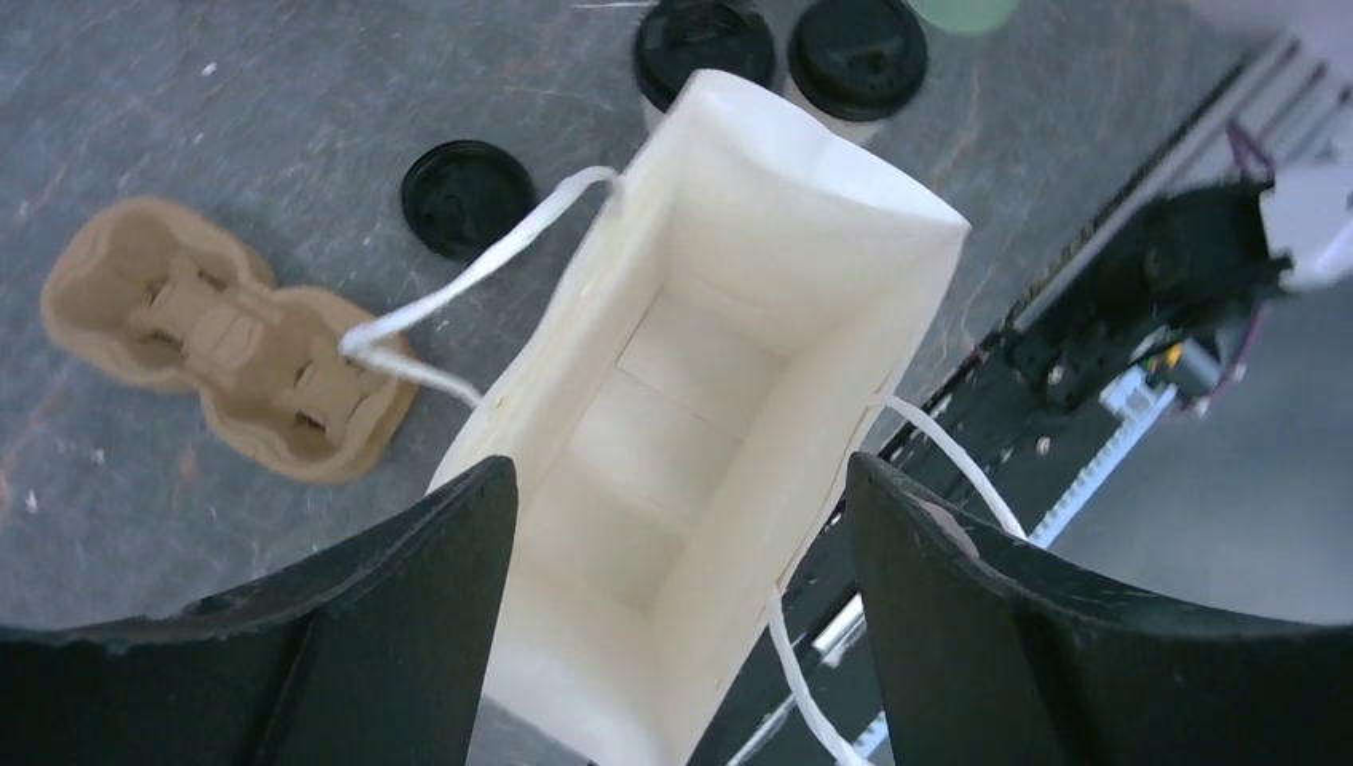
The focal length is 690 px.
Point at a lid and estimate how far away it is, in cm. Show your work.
Position in the image: (466, 190)
Endpoints: (419, 239), (506, 152)
Span in the image = √((506 − 419)² + (239 − 152)²) = 123 px
Physical span ≈ 8.8 cm
Depth = focal length × physical span / span in the image = 690 × 8.8 / 123 = 49.4 cm
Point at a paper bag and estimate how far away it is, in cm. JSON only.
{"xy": [674, 410], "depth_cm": 49.7}
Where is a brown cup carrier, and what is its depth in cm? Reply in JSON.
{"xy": [166, 307], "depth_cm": 44.3}
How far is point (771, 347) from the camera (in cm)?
49.9
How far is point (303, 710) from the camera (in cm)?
6.7
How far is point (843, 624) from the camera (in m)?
0.482
